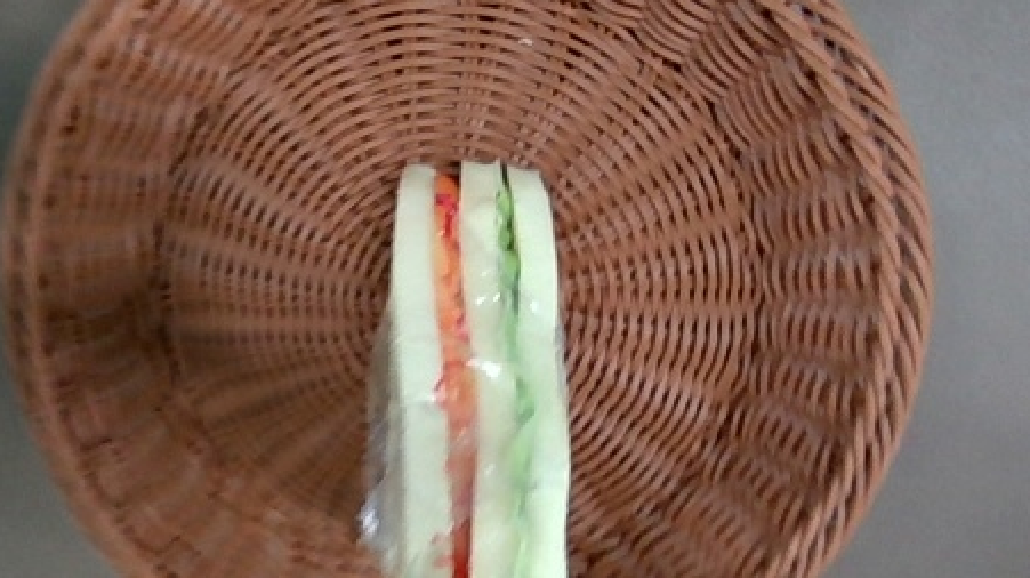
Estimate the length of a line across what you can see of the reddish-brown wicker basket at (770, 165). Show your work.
Actual size ≈ 29.1 cm
Edges: (36, 436), (897, 104)
Size in the image = √((897 - 36)² + (436 - 104)²) = 923 px
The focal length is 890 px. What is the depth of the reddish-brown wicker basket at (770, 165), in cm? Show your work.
Distance from the camera = focal length · actual size / size in the image = 890 · 29.1 / 923 = 28.1 cm
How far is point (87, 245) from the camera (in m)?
0.30
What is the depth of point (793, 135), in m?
0.27
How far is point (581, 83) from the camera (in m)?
0.30
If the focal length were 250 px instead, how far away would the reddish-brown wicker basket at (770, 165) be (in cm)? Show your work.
Distance from the camera = focal length · actual size / size in the image = 250 · 29.1 / 923 = 7.9 cm
